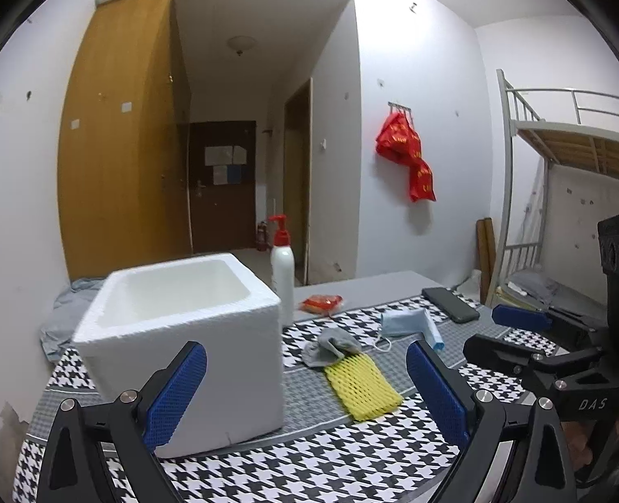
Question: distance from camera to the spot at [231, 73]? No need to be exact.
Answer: 2.6 m

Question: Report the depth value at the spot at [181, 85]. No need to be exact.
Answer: 2.1 m

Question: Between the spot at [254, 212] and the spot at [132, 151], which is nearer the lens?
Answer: The spot at [132, 151]

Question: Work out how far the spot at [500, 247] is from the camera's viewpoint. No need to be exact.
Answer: 1.2 m

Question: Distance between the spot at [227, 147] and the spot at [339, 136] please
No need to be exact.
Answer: 2.5 m

